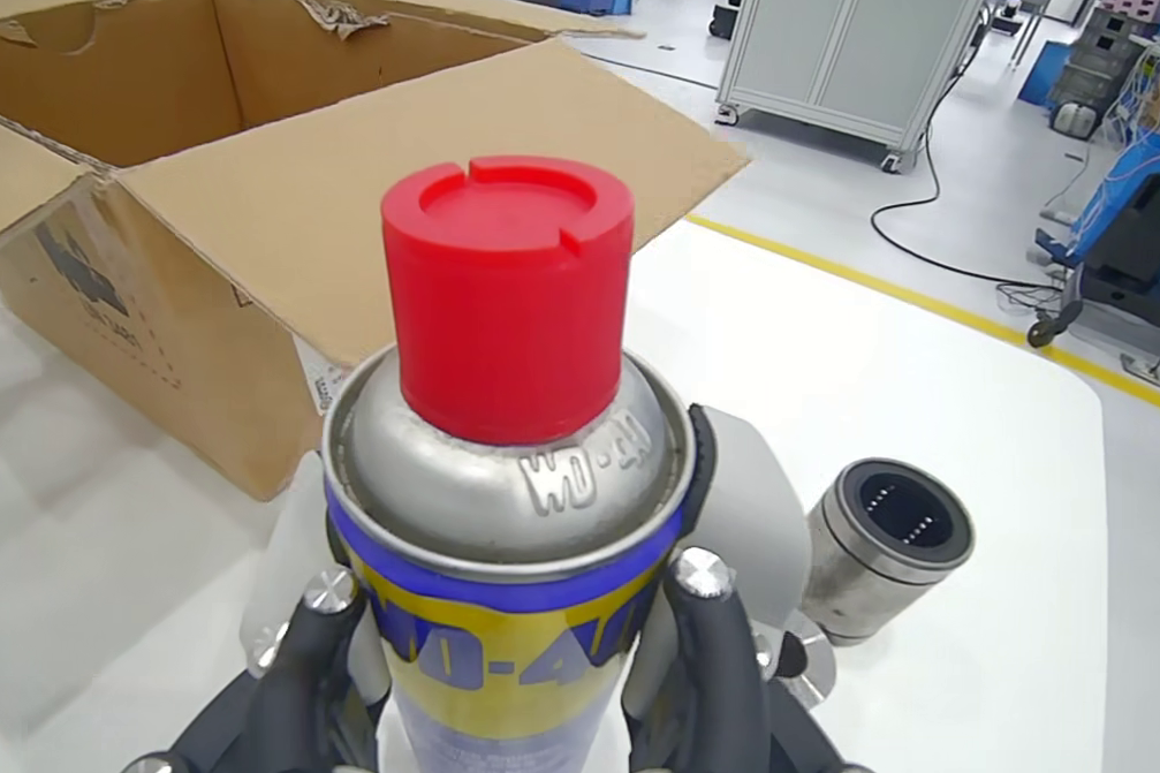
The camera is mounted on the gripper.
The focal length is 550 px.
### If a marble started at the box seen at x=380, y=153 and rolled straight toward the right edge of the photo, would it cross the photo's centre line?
yes

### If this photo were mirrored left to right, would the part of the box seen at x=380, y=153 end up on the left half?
no

